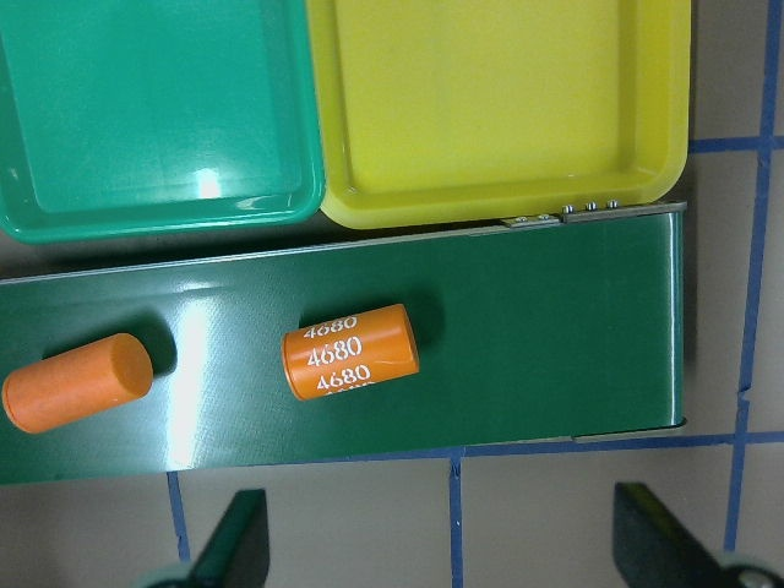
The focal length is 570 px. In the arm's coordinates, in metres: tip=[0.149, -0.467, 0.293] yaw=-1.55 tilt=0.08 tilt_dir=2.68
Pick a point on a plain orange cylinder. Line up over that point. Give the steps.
Plain orange cylinder: pixel (104, 374)
Spot straight below the gripper: (425, 323)
Offset right in the image: about -0.210 m
Offset up in the image: about -0.024 m
Image right, in the arm's axes = (cos(yaw), sin(yaw)) = (cos(-1.55), sin(-1.55)) = (0.021, -1.000)
Image up, in the arm's axes = (-sin(yaw), cos(yaw)) = (1.000, 0.021)
Move = offset right * image right + offset up * image up = -0.210 * (0.021, -1.000) + (-0.024) * (1.000, 0.021) = (-0.028, 0.209) m
Target = tip + move = (0.149, -0.467) + (-0.028, 0.209) = (0.121, -0.258) m
Length of the move = sqrt((-0.028)^2 + 0.209^2) = 0.211 m
Lined up to begin with (within 0.02 m)? 0.211 >= 0.02, so no
